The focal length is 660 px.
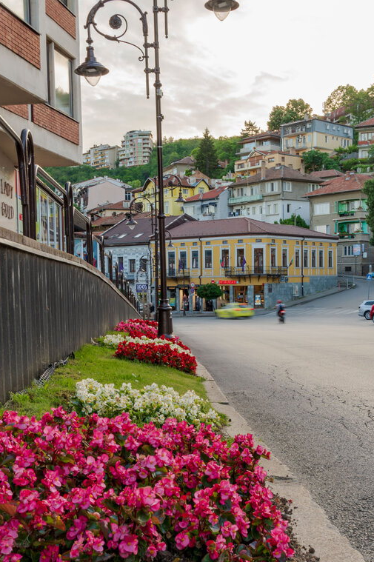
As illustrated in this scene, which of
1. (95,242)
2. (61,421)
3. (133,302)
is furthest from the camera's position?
(133,302)

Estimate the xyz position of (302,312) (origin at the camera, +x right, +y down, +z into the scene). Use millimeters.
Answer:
(11474, 3113, 65374)

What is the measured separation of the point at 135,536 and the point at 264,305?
242ft

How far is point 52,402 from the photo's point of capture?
5.94 metres

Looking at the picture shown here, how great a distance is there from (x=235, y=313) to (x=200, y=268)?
58.7ft

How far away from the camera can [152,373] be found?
9.74 m

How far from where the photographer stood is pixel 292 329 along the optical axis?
3366 centimetres

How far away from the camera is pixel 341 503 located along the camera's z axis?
466 cm

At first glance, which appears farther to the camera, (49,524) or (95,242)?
(95,242)

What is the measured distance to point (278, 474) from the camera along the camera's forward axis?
5.21 meters

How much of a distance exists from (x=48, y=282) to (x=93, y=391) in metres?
2.44

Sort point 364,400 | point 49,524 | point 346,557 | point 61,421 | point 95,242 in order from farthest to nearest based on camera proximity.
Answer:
point 95,242 → point 364,400 → point 61,421 → point 346,557 → point 49,524

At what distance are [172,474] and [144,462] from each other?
0.16 metres

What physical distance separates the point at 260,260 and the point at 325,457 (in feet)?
232

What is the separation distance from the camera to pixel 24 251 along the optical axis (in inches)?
266

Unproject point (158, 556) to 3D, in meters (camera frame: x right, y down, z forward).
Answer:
(-0.14, 1.34, 3.18)

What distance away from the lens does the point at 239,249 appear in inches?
3038

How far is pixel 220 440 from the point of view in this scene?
4354 mm

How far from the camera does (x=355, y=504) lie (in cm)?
463

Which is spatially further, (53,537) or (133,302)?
(133,302)

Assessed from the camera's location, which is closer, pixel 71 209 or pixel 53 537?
pixel 53 537

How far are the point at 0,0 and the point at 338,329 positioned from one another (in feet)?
75.3

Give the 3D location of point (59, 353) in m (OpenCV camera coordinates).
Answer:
(-1.68, 0.96, 8.78)
